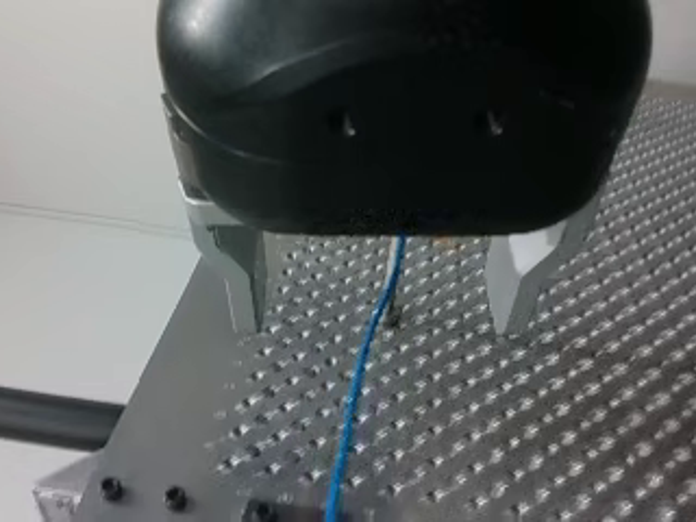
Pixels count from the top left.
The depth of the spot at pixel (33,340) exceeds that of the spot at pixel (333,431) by 3.3 feet.
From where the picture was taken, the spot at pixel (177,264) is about 5.2 feet away.
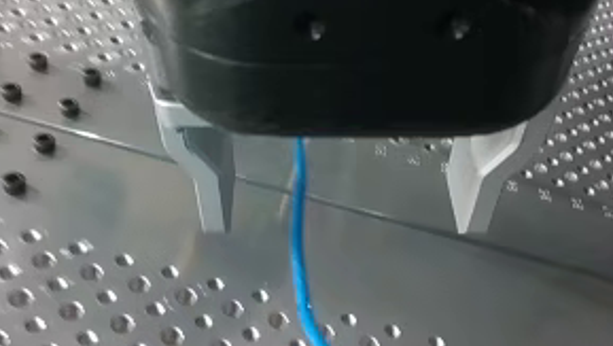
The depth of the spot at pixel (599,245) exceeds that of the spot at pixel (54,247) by 0.3 feet.
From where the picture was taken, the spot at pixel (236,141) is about 1.1 feet away.
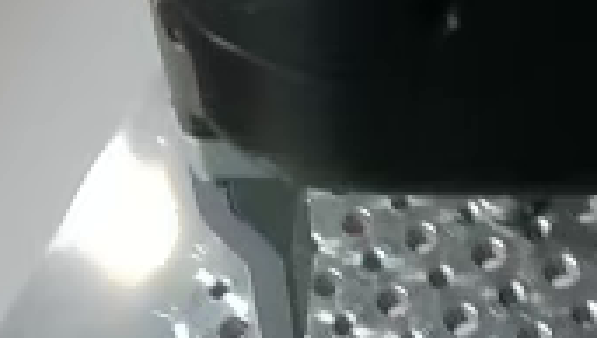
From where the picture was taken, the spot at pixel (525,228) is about 0.9 feet away.
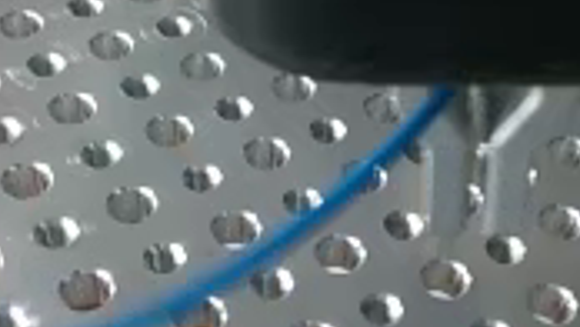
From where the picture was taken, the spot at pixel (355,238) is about 0.6 feet away.
